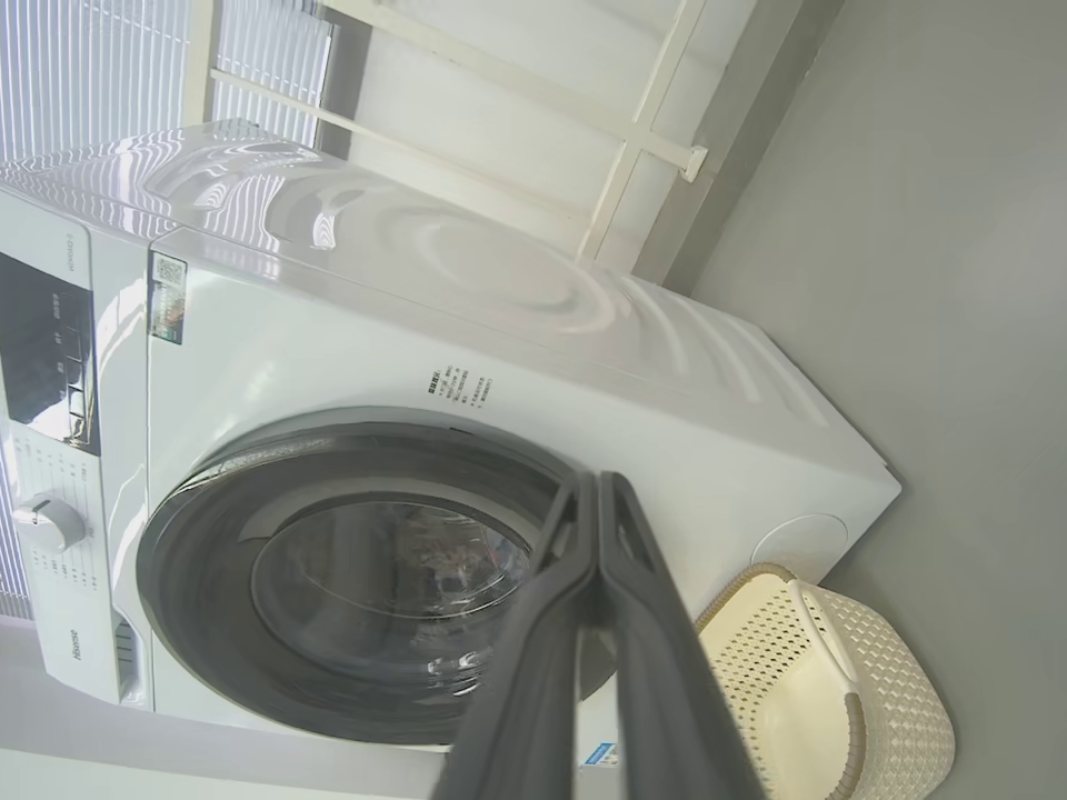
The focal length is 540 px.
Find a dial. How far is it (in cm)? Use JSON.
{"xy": [49, 522], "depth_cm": 47.1}
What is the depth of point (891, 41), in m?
0.81
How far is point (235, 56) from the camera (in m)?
1.08
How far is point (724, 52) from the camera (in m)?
1.21
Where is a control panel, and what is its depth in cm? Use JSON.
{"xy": [43, 356], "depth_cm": 40.6}
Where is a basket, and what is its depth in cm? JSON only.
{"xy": [870, 711], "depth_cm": 40.9}
